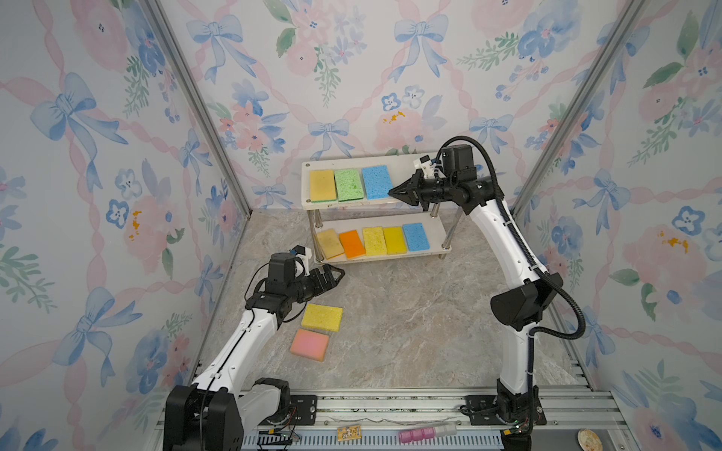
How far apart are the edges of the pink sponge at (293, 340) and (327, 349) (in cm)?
11.2
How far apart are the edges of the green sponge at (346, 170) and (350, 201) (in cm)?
11.3
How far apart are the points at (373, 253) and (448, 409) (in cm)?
51.9
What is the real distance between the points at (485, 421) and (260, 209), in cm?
112.5
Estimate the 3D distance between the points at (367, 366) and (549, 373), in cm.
53.4
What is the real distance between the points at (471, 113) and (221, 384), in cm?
99.8
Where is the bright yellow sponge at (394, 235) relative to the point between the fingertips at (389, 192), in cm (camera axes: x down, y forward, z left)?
11.4, 27.0, -4.1
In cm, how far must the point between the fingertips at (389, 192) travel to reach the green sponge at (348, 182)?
12.0
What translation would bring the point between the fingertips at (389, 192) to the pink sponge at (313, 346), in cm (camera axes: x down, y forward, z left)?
45.3, 7.9, 22.4
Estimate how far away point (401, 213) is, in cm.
123.1
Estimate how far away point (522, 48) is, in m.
0.796
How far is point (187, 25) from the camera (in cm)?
74.5
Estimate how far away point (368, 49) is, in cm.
80.1
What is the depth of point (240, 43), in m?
0.782
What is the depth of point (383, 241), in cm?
102.7
